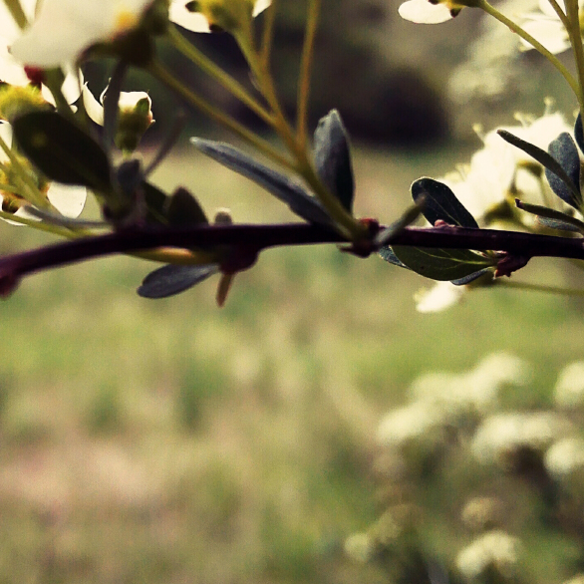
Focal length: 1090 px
Please identify which of point 117,196 and point 424,261 is nearest the camera. Reply in plain English.
Answer:
Point 117,196 is closer.
The small oval leaf at 266,179 is how far from the camera? Reply in plain English.
Answer:
The small oval leaf at 266,179 sits about 3.4 inches away.
how far away is the flower stem at 306,62 from the camera in this shot
Reply in plain English.
Answer:
About 3.2 inches.
